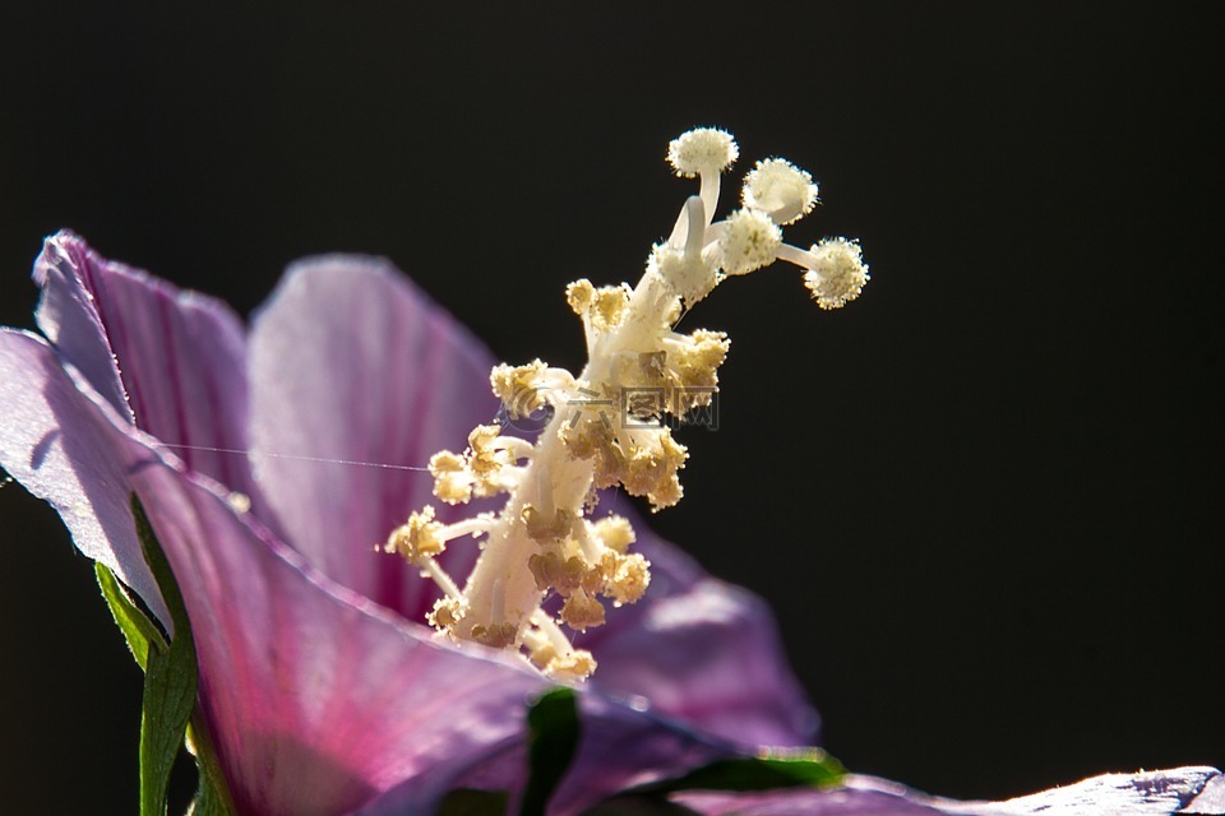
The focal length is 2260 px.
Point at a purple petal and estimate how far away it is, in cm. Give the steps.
Location: (360, 417)
Edges: (350, 259), (378, 601)
Apparent span = sqrt((378 - 350)^2 + (601 - 259)^2) = 343 px
True span: about 2.4 cm
Distance from the camera = focal length * true span / apparent span = 2260 * 2.4 / 343 = 15.8 cm
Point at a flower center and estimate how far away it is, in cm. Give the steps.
Location: (606, 423)
Edges: (461, 638), (782, 160)
Apparent span = sqrt((782 - 461)^2 + (638 - 160)^2) = 576 px
True span: about 3.1 cm
Distance from the camera = focal length * true span / apparent span = 2260 * 3.1 / 576 = 12.2 cm
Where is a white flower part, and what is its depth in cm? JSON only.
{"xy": [780, 190], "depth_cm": 12.5}
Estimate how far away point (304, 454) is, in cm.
15.4
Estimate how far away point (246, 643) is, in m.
0.109
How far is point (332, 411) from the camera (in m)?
0.159
